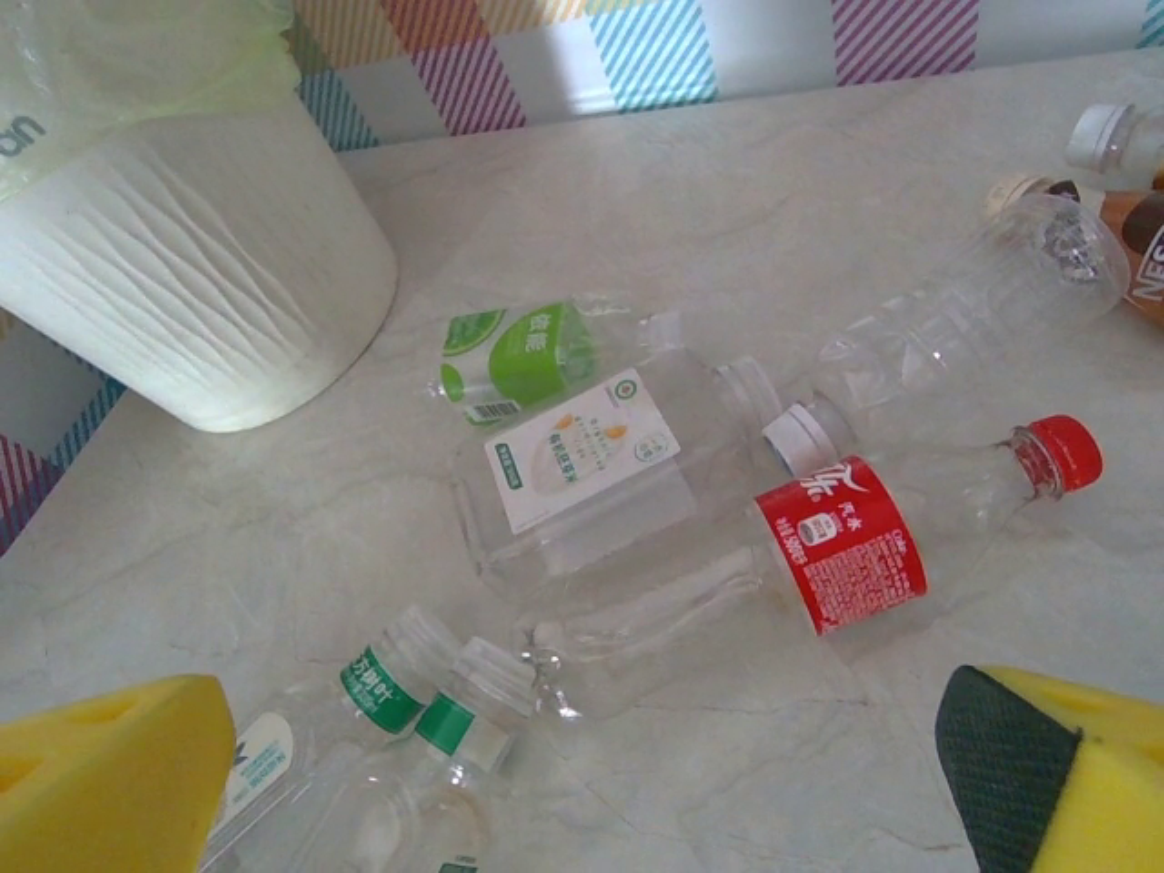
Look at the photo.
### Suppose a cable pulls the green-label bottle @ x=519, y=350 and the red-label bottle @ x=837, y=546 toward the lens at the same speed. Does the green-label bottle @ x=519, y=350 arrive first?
No.

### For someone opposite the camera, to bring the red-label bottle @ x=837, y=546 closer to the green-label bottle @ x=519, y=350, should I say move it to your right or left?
Right.

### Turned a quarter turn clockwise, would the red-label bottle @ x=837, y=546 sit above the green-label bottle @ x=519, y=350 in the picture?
No.

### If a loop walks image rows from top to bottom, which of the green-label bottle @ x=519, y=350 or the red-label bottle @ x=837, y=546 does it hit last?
The red-label bottle.

